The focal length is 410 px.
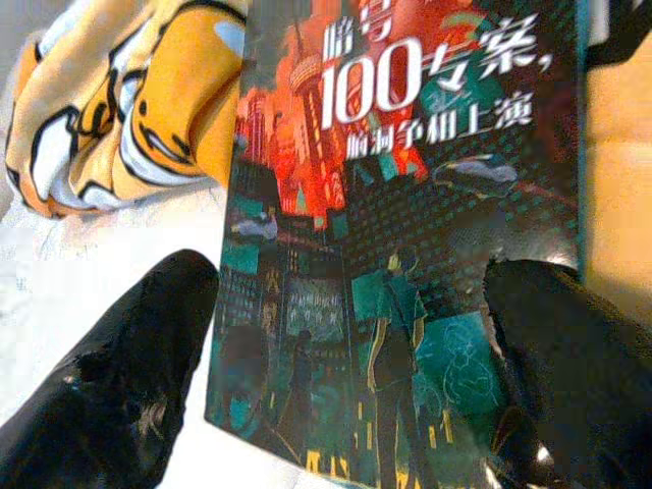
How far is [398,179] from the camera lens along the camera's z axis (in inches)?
5.13

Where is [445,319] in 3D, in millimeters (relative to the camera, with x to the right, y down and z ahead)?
(33, 22, 115)

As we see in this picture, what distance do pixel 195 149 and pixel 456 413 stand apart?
0.170 metres

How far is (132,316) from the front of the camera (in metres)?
0.070

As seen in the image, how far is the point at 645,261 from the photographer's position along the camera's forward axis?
90 mm

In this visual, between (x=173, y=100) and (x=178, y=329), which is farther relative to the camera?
(x=173, y=100)

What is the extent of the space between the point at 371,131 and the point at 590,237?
7.3cm

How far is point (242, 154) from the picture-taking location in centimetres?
18.5

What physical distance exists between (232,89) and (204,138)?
28 mm

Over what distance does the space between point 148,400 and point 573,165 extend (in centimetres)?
10.3

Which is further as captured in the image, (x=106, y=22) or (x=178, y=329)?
(x=106, y=22)

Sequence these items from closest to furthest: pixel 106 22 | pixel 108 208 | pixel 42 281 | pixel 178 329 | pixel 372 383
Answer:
1. pixel 178 329
2. pixel 372 383
3. pixel 106 22
4. pixel 108 208
5. pixel 42 281

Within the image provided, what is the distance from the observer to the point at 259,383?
0.161 meters

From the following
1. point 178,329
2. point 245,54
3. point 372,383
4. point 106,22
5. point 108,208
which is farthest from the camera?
point 108,208

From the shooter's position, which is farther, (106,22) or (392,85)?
(106,22)

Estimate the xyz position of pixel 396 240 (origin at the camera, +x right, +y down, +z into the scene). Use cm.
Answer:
(2.2, 0.0, 12.9)

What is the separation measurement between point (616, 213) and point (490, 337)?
0.137ft

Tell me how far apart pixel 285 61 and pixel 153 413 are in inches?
5.82

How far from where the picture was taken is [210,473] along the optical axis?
0.599ft

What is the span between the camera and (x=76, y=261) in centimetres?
37.3

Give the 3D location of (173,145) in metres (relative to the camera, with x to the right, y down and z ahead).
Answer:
(-0.079, -0.049, 0.212)

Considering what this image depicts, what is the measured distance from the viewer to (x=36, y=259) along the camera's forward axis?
0.501 metres

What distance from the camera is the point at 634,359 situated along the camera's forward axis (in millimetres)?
61
